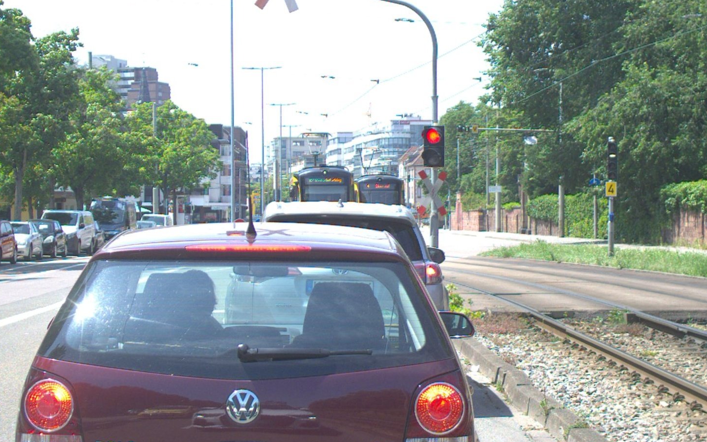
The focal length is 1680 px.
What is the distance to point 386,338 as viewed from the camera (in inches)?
219

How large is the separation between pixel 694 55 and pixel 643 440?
198 feet

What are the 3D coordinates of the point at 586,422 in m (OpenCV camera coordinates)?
(1.63, 1.40, 11.75)

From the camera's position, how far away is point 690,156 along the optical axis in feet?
226

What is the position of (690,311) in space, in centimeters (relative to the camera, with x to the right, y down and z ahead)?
(489, 131, 2436)

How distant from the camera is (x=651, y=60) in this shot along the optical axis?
70415 millimetres

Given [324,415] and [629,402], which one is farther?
[629,402]

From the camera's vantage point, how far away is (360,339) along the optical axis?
5.63 metres

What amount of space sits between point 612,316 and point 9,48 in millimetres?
28567

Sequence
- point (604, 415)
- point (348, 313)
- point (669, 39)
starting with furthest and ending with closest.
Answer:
point (669, 39)
point (604, 415)
point (348, 313)

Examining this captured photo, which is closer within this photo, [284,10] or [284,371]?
[284,371]

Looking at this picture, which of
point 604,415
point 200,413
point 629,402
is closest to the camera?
point 200,413

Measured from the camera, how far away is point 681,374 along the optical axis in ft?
54.3

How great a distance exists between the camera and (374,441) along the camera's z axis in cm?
525

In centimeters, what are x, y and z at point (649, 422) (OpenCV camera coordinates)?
(222, 150, 1263)

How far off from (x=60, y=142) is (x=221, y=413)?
68854mm

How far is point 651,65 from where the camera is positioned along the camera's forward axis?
6747 cm

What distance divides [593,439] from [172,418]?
6153mm

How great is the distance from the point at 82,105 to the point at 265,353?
6926 centimetres

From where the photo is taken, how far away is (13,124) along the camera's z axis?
2487 inches

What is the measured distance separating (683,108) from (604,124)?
325 centimetres

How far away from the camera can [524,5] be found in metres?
77.3

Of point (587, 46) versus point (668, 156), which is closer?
point (668, 156)
